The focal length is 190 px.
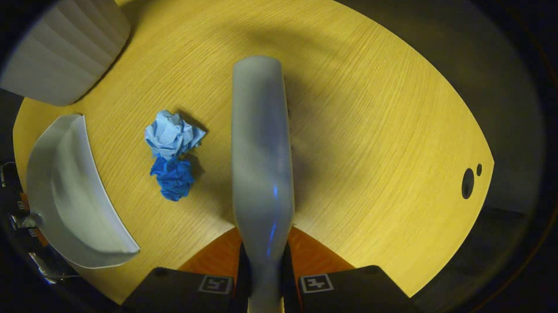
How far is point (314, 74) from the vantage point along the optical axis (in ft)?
0.464

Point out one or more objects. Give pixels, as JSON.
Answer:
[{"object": "dustpan", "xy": [70, 195]}, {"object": "trash", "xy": [172, 154]}, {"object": "broom", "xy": [262, 154]}]

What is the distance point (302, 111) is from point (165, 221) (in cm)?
15.8

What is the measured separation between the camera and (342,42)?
145mm

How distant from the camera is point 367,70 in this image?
147 mm

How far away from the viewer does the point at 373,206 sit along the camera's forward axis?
15.0 centimetres

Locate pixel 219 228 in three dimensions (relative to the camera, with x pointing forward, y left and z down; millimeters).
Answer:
(140, 49, 69)

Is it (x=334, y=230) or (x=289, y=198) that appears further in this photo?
(x=334, y=230)

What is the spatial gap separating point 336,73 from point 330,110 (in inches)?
1.62

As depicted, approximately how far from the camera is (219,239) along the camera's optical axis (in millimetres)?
106

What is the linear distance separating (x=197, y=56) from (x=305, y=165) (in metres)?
0.141

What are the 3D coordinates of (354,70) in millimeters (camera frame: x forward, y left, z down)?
(146, -72, -89)

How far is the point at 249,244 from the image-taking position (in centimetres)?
9.4

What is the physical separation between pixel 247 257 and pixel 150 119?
0.466 ft

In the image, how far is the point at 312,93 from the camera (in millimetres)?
141

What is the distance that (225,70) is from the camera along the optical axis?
0.441 ft

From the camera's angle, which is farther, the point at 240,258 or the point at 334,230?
the point at 334,230

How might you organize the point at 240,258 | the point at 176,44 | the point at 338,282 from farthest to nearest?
1. the point at 176,44
2. the point at 240,258
3. the point at 338,282
